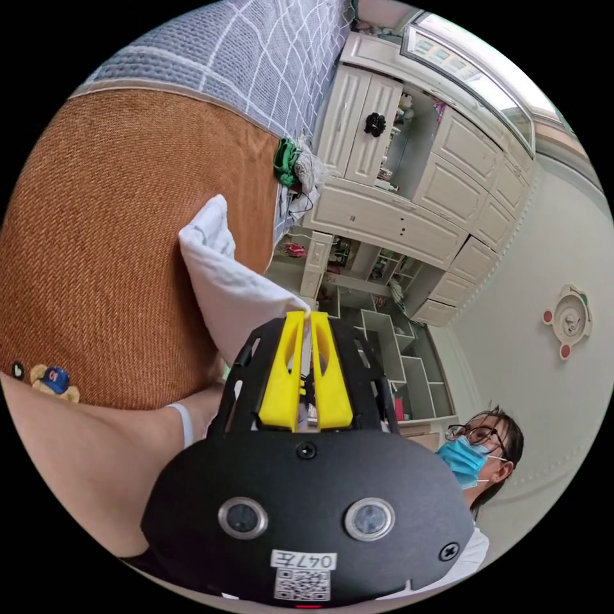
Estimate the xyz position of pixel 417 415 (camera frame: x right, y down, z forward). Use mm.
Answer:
(1692, 1609, 2241)

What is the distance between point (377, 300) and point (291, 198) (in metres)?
2.746

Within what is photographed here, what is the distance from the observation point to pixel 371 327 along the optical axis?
3.408 meters

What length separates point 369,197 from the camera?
68.26 inches

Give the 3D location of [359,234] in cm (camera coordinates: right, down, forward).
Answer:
(62.7, -98.9, 209.8)

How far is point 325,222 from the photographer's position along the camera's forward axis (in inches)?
79.31

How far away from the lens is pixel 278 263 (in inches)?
129.72

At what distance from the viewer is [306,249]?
2.324 m

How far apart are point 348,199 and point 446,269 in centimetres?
188.6

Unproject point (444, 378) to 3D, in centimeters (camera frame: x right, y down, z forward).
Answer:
(227.3, 110.5, 240.3)

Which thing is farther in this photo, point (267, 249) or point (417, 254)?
point (417, 254)

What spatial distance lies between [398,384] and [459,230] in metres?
2.358

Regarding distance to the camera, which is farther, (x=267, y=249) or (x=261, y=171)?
(x=267, y=249)

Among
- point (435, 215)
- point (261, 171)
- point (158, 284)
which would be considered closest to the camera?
point (158, 284)

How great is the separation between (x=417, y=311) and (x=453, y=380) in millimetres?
1419

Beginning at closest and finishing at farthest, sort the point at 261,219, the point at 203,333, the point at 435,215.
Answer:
1. the point at 203,333
2. the point at 261,219
3. the point at 435,215

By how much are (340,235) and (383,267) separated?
1.488m

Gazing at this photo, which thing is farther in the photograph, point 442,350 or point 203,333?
point 442,350

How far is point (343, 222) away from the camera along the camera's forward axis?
1997 mm

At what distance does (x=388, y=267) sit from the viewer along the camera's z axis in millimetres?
3185

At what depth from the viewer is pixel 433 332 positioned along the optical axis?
10.166ft

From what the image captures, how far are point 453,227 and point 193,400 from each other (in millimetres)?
2983

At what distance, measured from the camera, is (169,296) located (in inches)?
11.74
